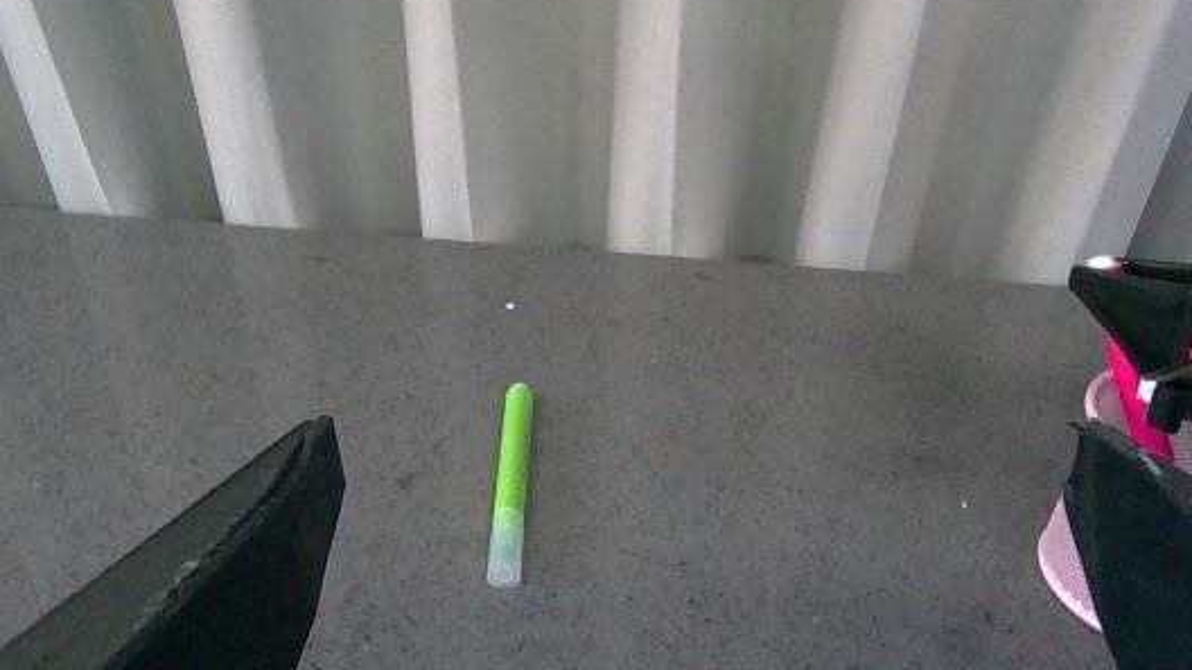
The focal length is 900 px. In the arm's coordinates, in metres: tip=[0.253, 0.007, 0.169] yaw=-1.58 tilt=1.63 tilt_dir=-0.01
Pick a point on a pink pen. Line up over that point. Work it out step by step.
Pink pen: pixel (1127, 380)
Where the gripper would land: below the picture
Error right in the picture ≈ 0.215 m
Error up in the picture ≈ 0.237 m
Picture right, in the arm's axes = (cos(yaw), sin(yaw)) = (cos(-1.58), sin(-1.58)) = (-0.009, -1.000)
Picture up, in the arm's axes = (-sin(yaw), cos(yaw)) = (1.000, -0.009)
Move = error right × picture right + error up × picture up = 0.215 × (-0.009, -1.000) + 0.237 × (1.000, -0.009) = (0.235, -0.217) m
Goal = tip + move = (0.253, 0.007) + (0.235, -0.217) = (0.488, -0.210) m
Length of the move = √(0.235² + (-0.217)²) = 0.320 m
Lined up before moving (within 0.02 m)? 0.320 ≥ 0.02, so no
